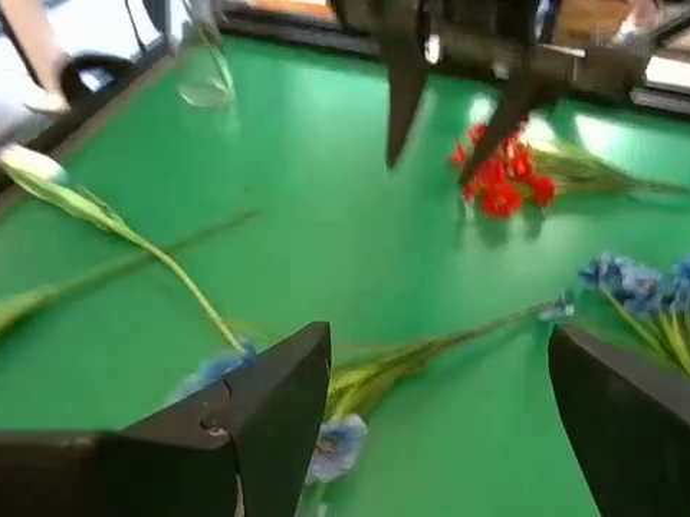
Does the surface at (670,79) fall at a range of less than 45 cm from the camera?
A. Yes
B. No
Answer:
B.
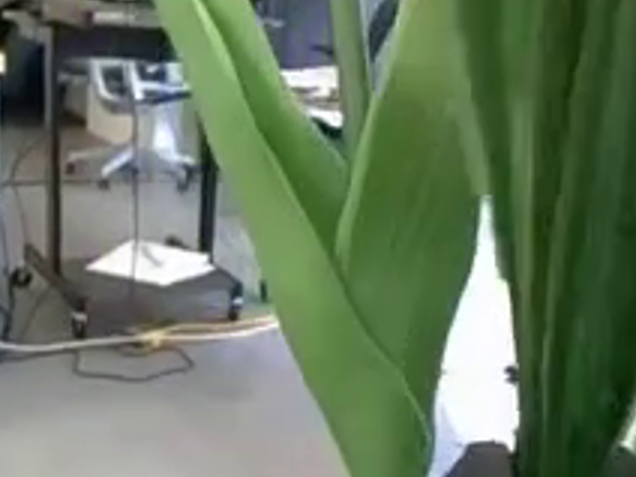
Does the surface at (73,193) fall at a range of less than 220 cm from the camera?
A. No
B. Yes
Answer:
A.
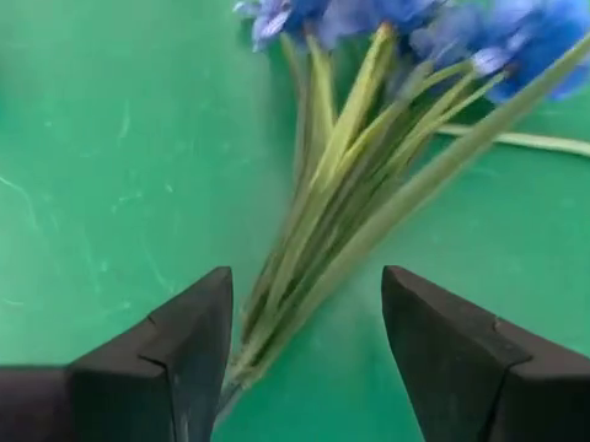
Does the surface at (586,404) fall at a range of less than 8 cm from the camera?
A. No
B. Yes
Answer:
B.
